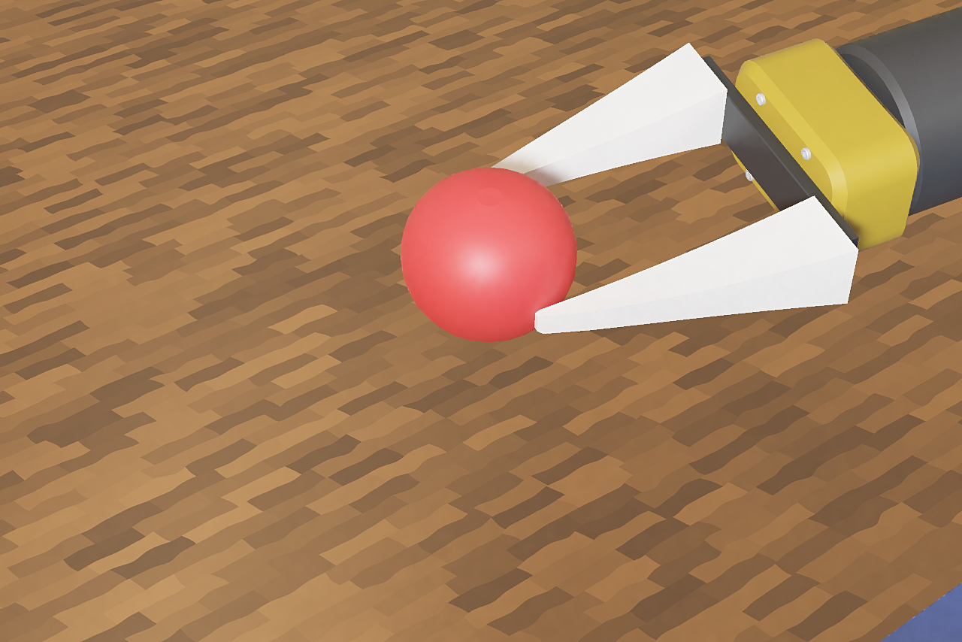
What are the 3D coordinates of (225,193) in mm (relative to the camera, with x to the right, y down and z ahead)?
(-339, -169, 2729)

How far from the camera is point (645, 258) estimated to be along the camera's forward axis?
2530 millimetres

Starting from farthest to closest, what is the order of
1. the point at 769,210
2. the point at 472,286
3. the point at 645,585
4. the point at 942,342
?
1. the point at 769,210
2. the point at 942,342
3. the point at 645,585
4. the point at 472,286

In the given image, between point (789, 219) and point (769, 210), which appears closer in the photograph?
point (789, 219)

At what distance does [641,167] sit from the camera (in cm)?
276.9

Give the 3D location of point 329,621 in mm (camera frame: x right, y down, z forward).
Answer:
(-140, 277, 1900)

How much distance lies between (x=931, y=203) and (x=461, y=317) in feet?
0.664

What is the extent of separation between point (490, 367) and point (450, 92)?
816mm

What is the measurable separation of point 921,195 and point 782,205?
5.4 centimetres

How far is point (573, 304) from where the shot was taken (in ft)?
2.495

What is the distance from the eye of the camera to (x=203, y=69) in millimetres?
3124

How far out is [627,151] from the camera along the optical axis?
0.824 m

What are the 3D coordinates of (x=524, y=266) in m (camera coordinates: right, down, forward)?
(0.016, -0.020, 0.747)

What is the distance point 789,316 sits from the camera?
2392 mm

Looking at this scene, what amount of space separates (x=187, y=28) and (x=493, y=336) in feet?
8.548

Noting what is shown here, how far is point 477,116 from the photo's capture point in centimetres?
293.5

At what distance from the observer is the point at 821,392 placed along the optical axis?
7.346ft

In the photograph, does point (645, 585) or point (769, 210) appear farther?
point (769, 210)

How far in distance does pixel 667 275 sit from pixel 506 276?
2.51 inches

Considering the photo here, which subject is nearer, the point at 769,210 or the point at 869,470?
the point at 869,470

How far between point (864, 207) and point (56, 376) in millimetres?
1647

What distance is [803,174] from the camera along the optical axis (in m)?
0.797

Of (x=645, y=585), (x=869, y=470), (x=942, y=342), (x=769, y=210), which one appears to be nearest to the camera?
(x=645, y=585)
